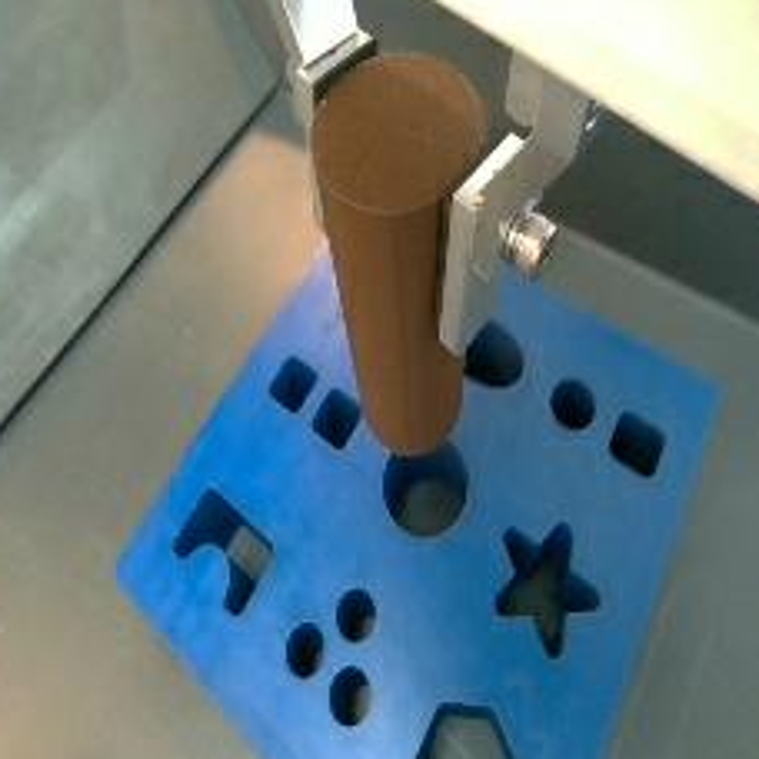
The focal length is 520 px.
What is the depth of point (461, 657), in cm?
22.9
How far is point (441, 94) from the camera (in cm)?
12.1
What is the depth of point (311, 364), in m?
0.302
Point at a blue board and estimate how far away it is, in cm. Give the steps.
Pixel: (301, 567)
Opposite edges: (180, 460), (648, 612)
Size in pixels = sqrt((648 - 180)^2 + (612 - 460)^2) = 492 px
Real size ≈ 24.0 cm
Depth = focal length * real size / size in pixels = 520 * 24.0 / 492 = 25.4 cm
